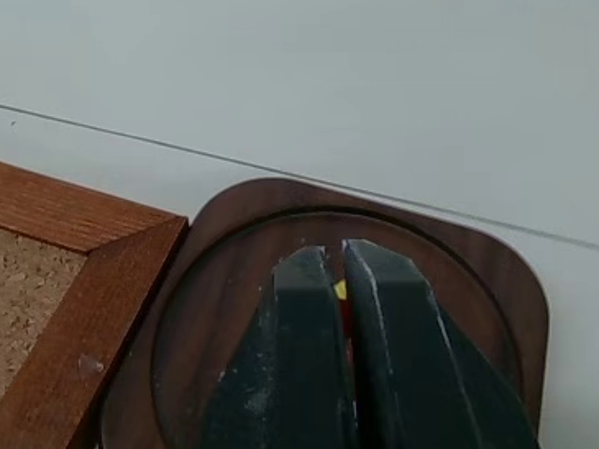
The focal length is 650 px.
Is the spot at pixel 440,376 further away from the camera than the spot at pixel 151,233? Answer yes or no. no
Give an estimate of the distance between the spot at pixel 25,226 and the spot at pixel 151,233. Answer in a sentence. The spot at pixel 25,226 and the spot at pixel 151,233 sit about 32 millimeters from each other.
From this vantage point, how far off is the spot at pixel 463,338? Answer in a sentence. Looking through the camera, the spot at pixel 463,338 is about 74 millimeters away.
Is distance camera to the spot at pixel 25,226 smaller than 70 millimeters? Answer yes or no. no
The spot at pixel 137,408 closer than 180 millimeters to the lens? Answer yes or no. yes
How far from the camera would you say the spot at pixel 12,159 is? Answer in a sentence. The camera sees the spot at pixel 12,159 at a depth of 190 millimeters.
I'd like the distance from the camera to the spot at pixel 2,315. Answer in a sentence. The range from the camera to the spot at pixel 2,315 is 147 millimeters.
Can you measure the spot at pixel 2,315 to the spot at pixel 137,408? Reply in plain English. Straight-line distance, the spot at pixel 2,315 to the spot at pixel 137,408: 40 millimeters.
